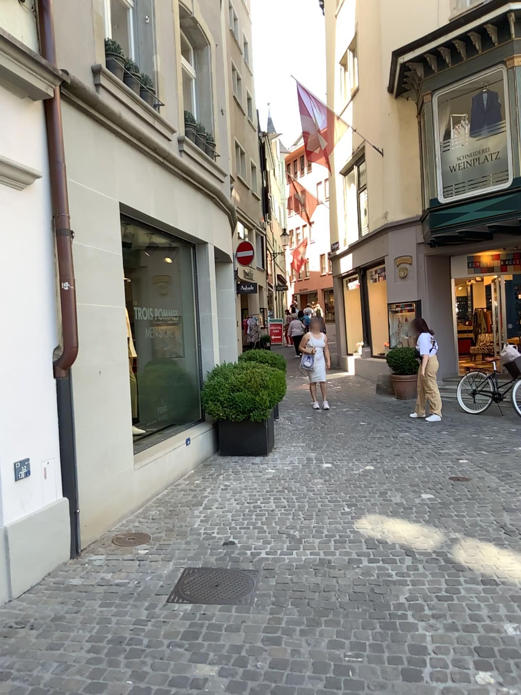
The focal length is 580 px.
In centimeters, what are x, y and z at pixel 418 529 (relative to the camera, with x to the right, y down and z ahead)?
(118, 139, 436)

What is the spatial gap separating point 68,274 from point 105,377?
1.03 metres

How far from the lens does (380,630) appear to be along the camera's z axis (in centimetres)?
300

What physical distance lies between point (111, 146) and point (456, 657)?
4407 mm

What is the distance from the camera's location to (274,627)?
3.06 m

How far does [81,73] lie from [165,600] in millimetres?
3823

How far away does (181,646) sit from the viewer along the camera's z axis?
2.90 meters

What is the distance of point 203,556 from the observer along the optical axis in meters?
4.02

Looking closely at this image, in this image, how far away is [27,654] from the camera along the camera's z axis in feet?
9.38

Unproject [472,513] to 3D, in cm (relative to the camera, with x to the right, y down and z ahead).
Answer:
(168, 134, 461)

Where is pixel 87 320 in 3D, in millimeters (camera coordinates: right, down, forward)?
(-1362, -196, 4504)

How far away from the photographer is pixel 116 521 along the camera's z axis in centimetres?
472

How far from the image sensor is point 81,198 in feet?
14.6

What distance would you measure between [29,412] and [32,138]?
1.78 metres

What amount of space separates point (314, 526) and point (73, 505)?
5.96ft

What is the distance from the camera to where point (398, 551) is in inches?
157

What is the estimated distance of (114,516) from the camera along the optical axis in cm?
470

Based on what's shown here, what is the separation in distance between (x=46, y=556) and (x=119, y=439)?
1194 millimetres
